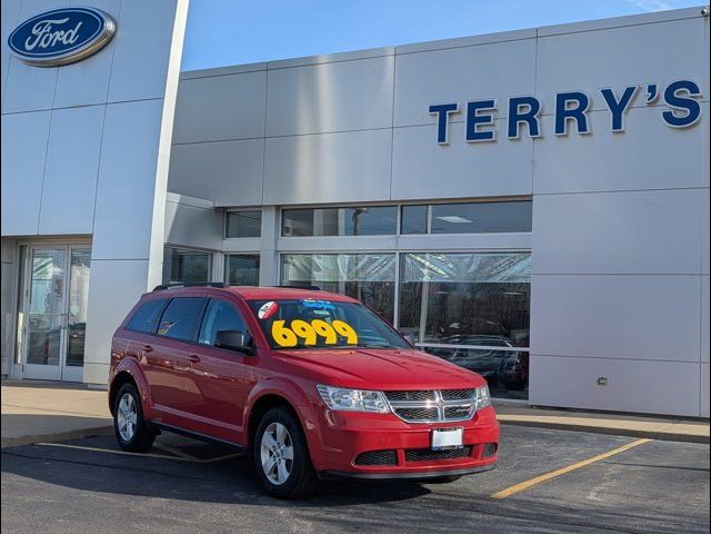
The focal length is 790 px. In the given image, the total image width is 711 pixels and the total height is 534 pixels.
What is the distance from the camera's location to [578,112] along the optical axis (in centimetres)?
1279

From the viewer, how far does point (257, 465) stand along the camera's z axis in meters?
6.76

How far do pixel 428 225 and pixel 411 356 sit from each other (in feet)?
23.7

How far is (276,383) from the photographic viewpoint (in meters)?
6.61

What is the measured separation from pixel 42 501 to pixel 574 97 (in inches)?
393

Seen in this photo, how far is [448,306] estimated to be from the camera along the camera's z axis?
13875 mm

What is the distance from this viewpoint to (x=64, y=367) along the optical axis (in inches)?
593

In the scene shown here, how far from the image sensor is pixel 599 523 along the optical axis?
239 inches

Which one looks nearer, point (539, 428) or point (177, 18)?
point (539, 428)

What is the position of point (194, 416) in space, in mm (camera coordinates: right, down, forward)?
(-1539, 1432, 7609)

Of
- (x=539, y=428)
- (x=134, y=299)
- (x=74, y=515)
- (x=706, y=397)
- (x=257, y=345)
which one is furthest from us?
(x=134, y=299)

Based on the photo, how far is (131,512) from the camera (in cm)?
610

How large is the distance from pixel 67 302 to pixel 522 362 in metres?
8.55

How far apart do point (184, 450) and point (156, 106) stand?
701 cm

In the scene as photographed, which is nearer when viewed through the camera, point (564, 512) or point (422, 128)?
point (564, 512)

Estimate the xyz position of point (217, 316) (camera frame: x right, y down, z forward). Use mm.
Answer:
(-1360, 486, 7805)

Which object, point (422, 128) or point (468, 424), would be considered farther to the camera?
point (422, 128)

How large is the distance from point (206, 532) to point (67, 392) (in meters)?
8.44

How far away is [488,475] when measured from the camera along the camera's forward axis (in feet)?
25.2

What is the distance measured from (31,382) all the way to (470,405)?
1099 centimetres

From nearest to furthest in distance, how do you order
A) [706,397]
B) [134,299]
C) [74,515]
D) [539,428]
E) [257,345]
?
[706,397], [74,515], [257,345], [539,428], [134,299]

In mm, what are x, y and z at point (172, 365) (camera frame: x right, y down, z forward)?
(-1829, 984, 7945)

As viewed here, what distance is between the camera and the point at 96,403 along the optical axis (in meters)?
12.0
